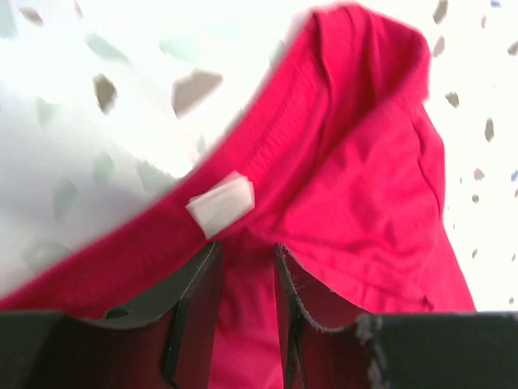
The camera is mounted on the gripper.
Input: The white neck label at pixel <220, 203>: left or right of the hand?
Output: My answer: left.
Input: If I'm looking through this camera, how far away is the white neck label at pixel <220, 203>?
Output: About 15 cm from the camera.
